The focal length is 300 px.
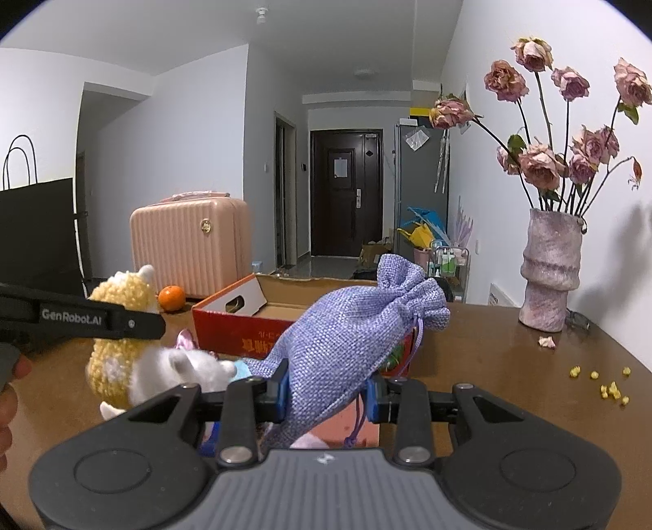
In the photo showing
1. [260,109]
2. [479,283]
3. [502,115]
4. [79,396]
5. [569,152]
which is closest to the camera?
[79,396]

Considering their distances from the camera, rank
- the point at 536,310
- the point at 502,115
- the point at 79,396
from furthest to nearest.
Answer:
the point at 502,115, the point at 536,310, the point at 79,396

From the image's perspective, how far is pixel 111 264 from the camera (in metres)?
3.378

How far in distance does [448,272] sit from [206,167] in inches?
97.25

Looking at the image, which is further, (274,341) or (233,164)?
(233,164)

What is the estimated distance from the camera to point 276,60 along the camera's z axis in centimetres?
274.5

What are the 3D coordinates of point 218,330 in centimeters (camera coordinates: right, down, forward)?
(-16.2, 5.3, 42.9)

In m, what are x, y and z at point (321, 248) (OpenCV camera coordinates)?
(-0.096, -0.761, 5.068)

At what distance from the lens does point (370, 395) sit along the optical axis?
0.346 feet

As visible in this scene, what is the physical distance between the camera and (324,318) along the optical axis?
0.429ft

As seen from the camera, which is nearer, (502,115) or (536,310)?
(536,310)

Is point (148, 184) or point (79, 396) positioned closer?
point (79, 396)

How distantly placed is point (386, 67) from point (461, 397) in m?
4.054

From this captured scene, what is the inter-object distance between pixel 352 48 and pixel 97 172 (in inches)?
142.46

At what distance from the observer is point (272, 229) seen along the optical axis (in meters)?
3.579

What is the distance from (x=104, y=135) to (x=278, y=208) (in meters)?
2.781

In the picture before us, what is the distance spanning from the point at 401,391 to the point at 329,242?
196.03 inches

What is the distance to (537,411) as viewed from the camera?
0.285 meters

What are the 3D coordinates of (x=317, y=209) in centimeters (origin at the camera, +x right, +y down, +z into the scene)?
(-16.0, -138.6, 485.6)

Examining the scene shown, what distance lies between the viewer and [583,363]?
0.366 m

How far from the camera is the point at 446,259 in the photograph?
1870mm

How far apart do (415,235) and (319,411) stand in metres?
2.732

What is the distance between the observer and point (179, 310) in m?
0.613
